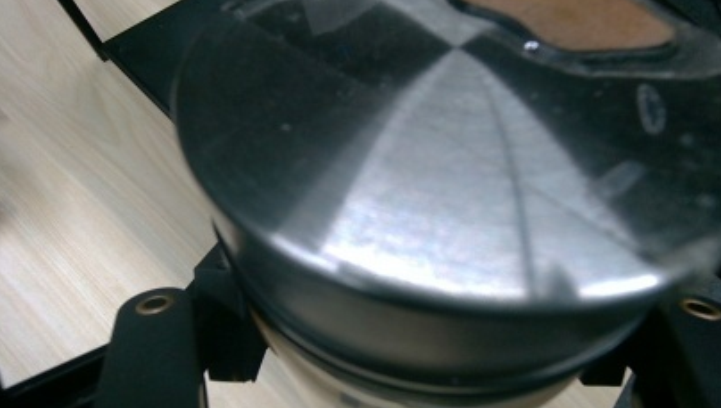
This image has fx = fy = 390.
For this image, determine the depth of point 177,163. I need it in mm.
around 374 mm
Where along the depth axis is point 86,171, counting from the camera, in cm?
around 36.1 cm
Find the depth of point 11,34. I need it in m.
around 0.392 m
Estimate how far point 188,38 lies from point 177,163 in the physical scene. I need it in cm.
around 13.4 cm
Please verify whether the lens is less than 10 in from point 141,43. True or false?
false
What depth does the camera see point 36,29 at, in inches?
around 15.6 in
